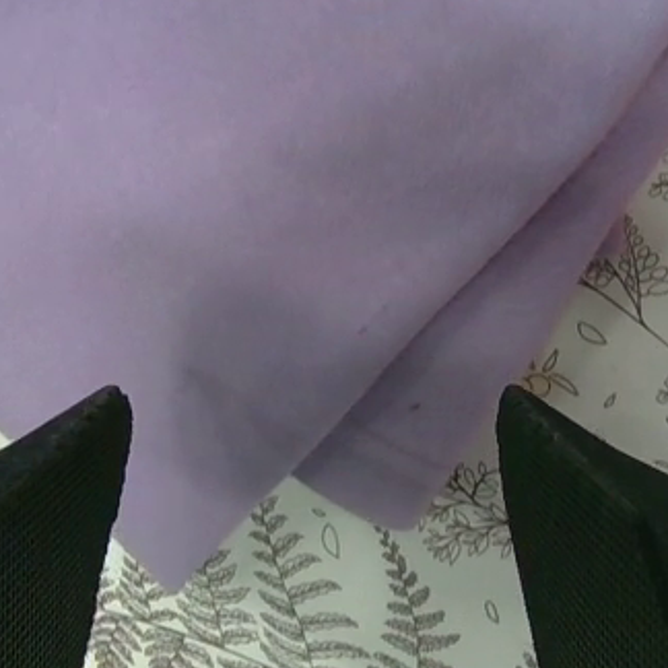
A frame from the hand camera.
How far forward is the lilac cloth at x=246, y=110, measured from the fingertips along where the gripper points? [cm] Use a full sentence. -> Counting only the direction the gripper points, the lilac cloth at x=246, y=110 is ahead of the jaw tips by 5.9 cm.
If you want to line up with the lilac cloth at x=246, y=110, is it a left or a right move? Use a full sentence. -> In this image, the lilac cloth at x=246, y=110 sits on the gripper's left.
